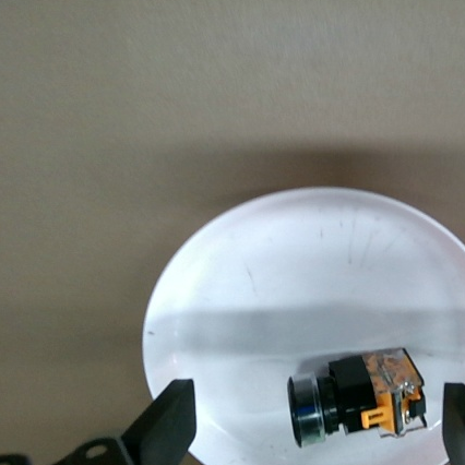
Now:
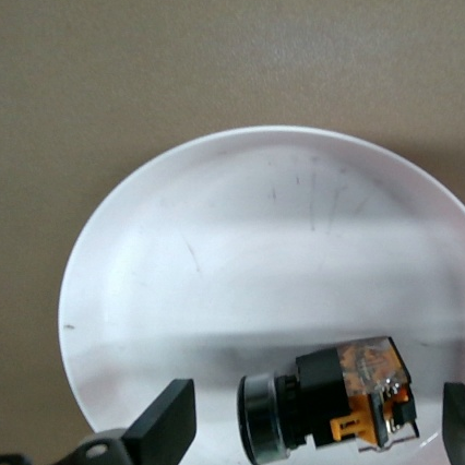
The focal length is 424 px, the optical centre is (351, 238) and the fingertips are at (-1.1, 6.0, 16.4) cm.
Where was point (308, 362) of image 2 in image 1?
[340, 367]
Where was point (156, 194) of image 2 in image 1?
[226, 230]
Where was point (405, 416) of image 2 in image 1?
[417, 410]
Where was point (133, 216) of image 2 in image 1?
[206, 247]
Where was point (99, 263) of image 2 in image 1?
[178, 283]
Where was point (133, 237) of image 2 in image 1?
[204, 263]
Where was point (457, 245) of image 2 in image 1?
[461, 278]
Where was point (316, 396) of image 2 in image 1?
[350, 393]
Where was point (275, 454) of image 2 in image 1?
[317, 438]
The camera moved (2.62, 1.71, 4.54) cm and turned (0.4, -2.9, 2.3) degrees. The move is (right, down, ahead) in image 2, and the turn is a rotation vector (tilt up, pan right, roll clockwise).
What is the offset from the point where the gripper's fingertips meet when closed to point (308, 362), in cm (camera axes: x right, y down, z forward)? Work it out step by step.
In image 1: (340, 367)
Lens distortion: small
Corrected for the turn = (340, 367) rotated by (-0.4, 2.9, -2.3) degrees = (367, 370)
Disparity in x = 367 - 308 = 59 px
Pixels from centre = 367 - 351 = 16 px
Depth = (focal length × move right - pixels from centre × move ahead) / disparity = (424 × 2.62 - 16 × 4.54) / 59 = (1110.88 - 72.64) / 59 = 1038.24 / 59 = 17.6 cm
Right of the camera = (x - centre x) × depth / focal length = (308 - 351) × 17.6 / 424 = -1.8 cm
Down from the camera = (y - centre y) × depth / focal length = (362 - 238) × 17.6 / 424 = 5.1 cm
From the fingertips = (right, down, depth) - fingertips = (-1.8, 5.1, 17.6) - (-1.1, 6.0, 16.4) = (-0.7, -0.9, 1.2) cm
Between the fingers? maybe
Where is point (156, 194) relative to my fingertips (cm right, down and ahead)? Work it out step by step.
In image 1: (226, 230)
Lens distortion: small
Corrected for the turn = (226, 230) rotated by (-0.4, 2.9, -2.3) degrees = (249, 238)
Disparity in x = 249 - 156 = 93 px
Pixels from centre = 249 - 351 = -102 px
Depth = (focal length × move right - pixels from centre × move ahead) / disparity = (424 × 2.62 - (-102) × 4.54) / 93 = (1110.88 - (-463.08)) / 93 = 1573.96 / 93 = 16.9 cm
Right of the camera = (x - centre x) × depth / focal length = (156 - 351) × 16.9 / 424 = -7.8 cm
Down from the camera = (y - centre y) × depth / focal length = (194 - 238) × 16.9 / 424 = -1.8 cm
From the fingertips = (right, down, depth) - fingertips = (-7.8, -1.8, 16.9) - (-1.1, 6.0, 16.4) = (-6.7, -7.8, 0.5) cm
Between the fingers? no
